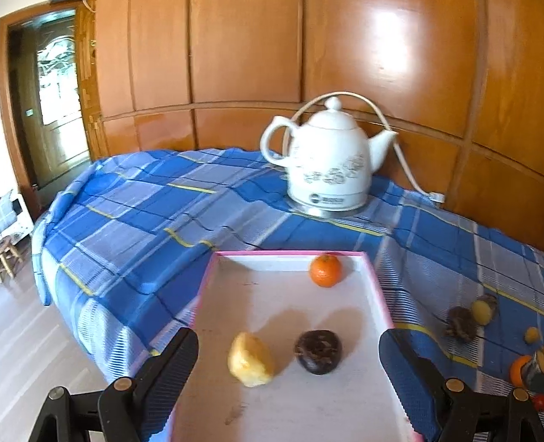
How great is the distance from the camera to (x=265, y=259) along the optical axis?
0.320m

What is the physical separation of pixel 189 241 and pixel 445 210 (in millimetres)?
541

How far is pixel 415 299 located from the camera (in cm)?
25.6

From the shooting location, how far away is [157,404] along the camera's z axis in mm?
63

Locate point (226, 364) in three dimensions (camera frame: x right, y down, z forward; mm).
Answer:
(-45, 134, 216)

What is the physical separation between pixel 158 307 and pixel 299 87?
0.556 metres

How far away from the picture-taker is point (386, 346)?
9.4 cm

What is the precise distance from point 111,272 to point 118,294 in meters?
0.065

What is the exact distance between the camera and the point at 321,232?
0.399 m

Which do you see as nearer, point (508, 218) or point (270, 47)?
point (508, 218)

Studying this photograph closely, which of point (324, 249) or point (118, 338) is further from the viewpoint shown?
point (324, 249)

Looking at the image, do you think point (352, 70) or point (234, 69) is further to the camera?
point (234, 69)

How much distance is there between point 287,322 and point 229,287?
8.6 centimetres

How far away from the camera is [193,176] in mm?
633

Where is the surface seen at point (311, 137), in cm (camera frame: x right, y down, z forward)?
(6.2, -13.9, 40.8)

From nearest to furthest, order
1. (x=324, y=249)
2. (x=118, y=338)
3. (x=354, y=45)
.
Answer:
(x=118, y=338) < (x=324, y=249) < (x=354, y=45)

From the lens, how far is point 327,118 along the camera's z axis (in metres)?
0.404

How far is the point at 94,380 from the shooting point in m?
0.662

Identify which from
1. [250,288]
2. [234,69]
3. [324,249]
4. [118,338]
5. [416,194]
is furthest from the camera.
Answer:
[234,69]

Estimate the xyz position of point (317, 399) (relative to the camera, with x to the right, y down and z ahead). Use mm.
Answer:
(38, 152, 182)

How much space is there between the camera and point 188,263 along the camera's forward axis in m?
0.318

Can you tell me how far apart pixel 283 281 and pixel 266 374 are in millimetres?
132

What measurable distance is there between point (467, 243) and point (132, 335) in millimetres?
538
